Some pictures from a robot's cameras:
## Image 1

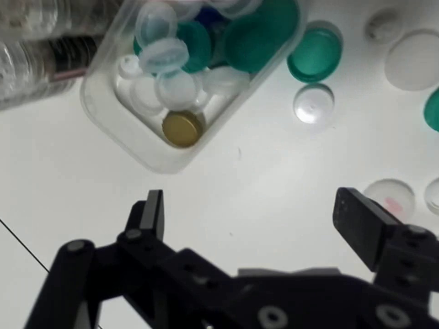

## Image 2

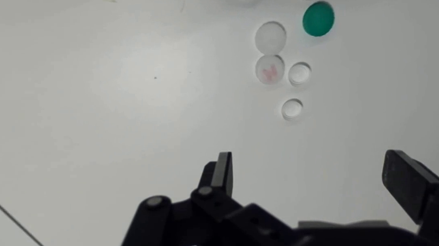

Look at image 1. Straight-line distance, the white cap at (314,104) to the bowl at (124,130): 17.9 cm.
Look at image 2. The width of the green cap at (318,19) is 4.1 cm.
